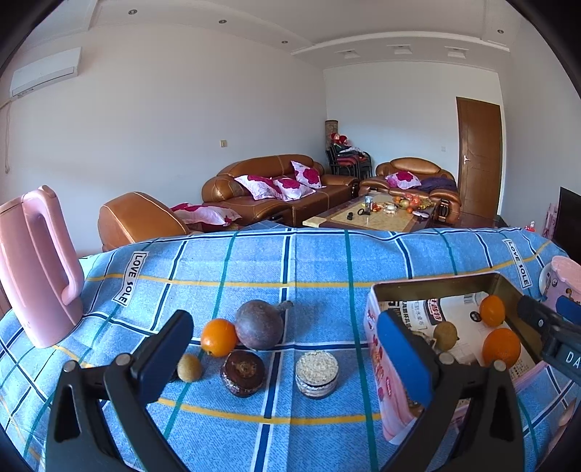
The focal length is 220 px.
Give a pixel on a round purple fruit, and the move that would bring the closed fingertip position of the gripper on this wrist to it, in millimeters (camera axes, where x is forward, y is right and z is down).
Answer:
[259, 329], offset (52, -21, 36)

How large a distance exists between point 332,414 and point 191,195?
8.097ft

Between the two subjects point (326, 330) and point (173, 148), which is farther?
point (173, 148)

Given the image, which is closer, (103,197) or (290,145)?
(103,197)

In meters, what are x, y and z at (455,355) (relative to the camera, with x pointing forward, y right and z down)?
(0.151, 0.169, 0.106)

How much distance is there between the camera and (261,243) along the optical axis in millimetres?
295

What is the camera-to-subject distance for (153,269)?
11.08 inches

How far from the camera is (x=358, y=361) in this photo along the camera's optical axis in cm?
17.7

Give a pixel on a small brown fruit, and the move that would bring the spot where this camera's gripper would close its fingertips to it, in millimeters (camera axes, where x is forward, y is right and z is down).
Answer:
[189, 367], offset (30, -82, 69)

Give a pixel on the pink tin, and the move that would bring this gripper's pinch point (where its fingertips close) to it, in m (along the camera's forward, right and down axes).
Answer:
[436,283], offset (0.075, 0.172, 0.005)

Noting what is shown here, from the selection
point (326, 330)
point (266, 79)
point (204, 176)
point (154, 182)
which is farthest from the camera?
point (266, 79)

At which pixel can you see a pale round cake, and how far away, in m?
[317, 370], 0.146 m

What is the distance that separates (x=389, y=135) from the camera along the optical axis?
3303 millimetres

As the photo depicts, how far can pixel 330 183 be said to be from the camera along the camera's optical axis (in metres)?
3.093

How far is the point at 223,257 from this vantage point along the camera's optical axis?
287mm

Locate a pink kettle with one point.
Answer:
(36, 265)

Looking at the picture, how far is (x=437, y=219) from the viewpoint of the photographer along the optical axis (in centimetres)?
243.7

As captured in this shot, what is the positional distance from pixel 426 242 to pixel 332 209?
1.487 m

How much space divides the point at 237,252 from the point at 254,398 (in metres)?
0.185

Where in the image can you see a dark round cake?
(242,372)

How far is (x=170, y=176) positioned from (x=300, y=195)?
1.426 meters

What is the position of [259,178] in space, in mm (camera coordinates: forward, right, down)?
(2210, -250, -721)

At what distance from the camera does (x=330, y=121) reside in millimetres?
3804
